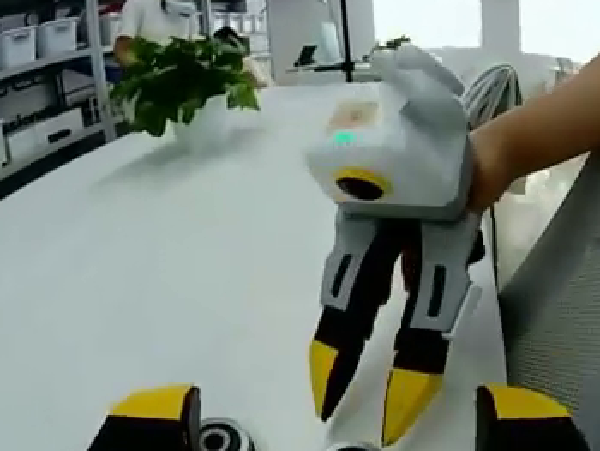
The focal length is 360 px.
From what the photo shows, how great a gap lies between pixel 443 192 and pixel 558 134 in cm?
13.7

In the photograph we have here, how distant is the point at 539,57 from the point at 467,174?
5.857 metres

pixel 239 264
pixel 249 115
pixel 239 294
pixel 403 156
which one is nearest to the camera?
pixel 403 156

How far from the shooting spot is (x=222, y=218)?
0.490m

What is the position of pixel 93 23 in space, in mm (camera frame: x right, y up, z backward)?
(-1439, 1320, -1866)

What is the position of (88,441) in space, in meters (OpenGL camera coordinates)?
(-0.159, -0.152, -0.195)

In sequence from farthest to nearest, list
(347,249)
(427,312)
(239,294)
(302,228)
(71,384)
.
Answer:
(302,228)
(239,294)
(71,384)
(347,249)
(427,312)

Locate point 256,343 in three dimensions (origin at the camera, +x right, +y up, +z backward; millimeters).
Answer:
(-36, -93, -277)

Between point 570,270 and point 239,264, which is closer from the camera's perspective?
point 570,270

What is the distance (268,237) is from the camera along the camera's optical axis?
16.93 inches

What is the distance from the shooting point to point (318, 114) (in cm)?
109.0

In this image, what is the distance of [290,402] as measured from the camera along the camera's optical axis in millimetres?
223

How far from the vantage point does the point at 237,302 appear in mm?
326

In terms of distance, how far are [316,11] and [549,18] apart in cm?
365.4

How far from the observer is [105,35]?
7.004 ft

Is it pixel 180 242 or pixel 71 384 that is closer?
pixel 71 384

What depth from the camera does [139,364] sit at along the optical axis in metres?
0.264

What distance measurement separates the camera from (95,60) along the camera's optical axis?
6.489 feet

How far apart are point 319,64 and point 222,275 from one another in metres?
1.887

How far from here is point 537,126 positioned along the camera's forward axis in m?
0.212

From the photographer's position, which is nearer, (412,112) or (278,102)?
(412,112)

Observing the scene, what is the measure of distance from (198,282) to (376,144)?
0.274 m

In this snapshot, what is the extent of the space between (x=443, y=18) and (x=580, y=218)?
5.641 metres
